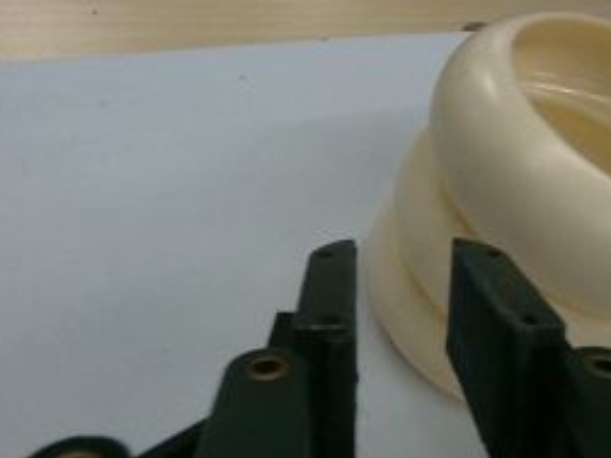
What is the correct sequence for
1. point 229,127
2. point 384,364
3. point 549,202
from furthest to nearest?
point 229,127 → point 384,364 → point 549,202

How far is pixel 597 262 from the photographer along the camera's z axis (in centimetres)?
10.8

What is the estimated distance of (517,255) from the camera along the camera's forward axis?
119mm

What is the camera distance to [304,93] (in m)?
0.265

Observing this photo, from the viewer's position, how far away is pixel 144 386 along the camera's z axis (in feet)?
0.538

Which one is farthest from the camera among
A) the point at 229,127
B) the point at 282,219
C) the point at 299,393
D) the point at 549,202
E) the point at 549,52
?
the point at 229,127

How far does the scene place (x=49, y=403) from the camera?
0.157 meters

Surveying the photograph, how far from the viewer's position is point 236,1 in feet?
1.123

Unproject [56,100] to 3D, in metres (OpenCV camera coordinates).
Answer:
(-0.102, -0.053, 0.232)

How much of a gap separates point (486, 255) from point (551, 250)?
23 mm

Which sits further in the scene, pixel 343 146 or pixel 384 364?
pixel 343 146

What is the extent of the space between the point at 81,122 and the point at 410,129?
14.9 cm

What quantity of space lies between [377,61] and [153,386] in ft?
0.692

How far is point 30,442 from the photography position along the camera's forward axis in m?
0.150

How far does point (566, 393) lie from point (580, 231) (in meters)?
0.053

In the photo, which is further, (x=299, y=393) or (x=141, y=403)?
(x=141, y=403)

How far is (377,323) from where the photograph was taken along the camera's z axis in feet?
0.623

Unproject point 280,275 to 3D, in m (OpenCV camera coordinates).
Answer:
(-0.009, 0.017, 0.197)

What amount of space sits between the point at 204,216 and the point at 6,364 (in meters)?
0.080

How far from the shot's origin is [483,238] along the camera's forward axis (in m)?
0.126

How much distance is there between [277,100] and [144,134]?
0.213ft

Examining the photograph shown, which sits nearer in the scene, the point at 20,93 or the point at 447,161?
the point at 447,161

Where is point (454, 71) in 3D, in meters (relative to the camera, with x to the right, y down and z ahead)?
(0.038, -0.040, 0.132)
